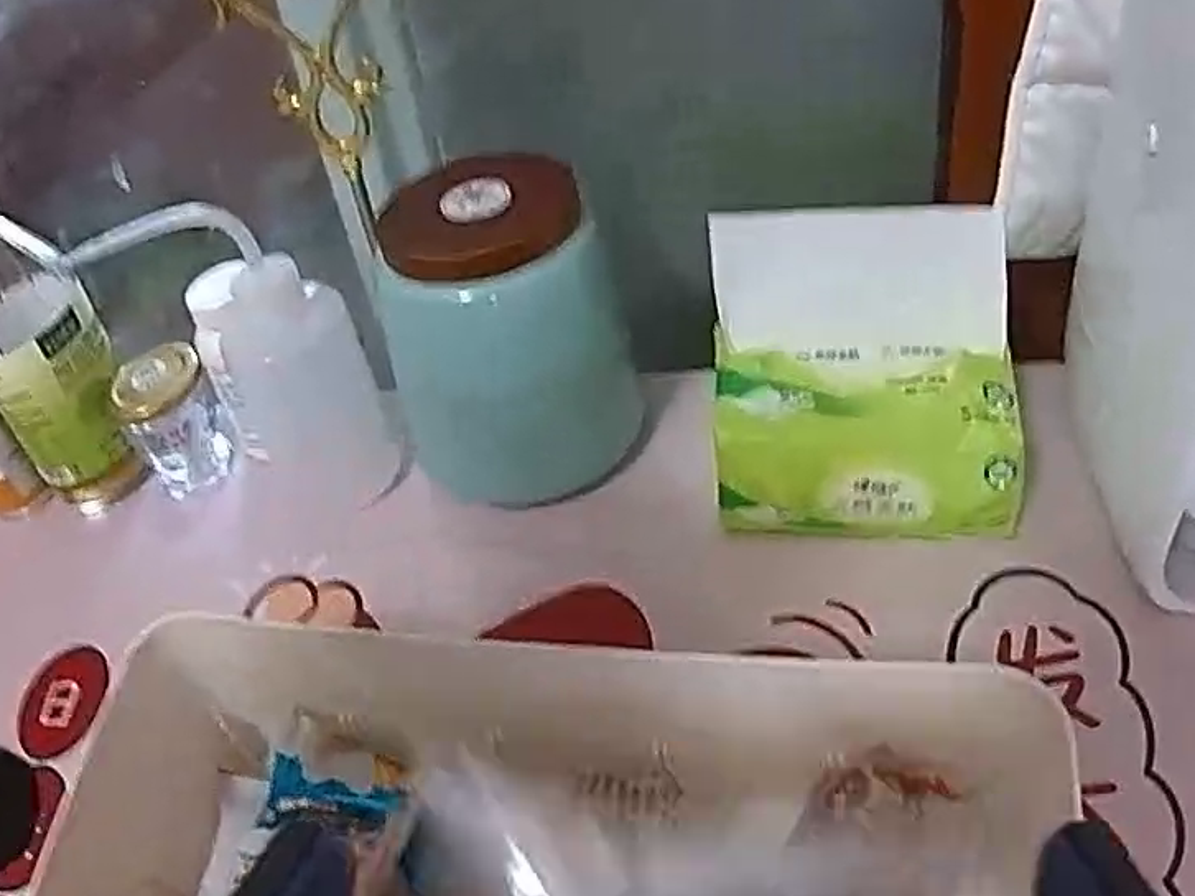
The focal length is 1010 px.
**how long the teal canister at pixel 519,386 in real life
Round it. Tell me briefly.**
16 centimeters.

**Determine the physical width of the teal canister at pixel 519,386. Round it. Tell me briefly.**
Probably around 10 centimeters.

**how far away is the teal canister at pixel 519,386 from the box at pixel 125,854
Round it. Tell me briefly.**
~24 centimeters

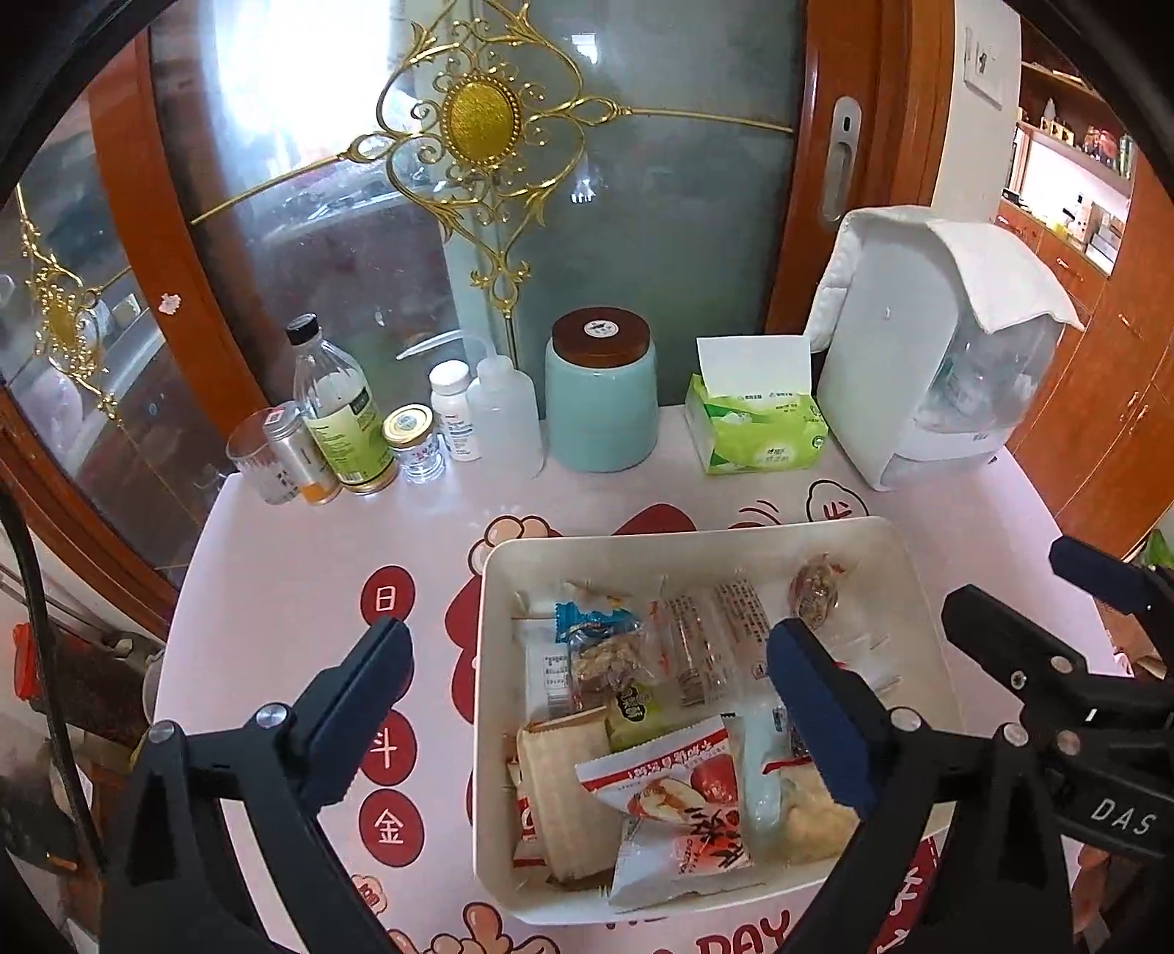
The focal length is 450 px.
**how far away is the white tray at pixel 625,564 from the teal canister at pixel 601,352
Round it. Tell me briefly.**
~17 centimeters

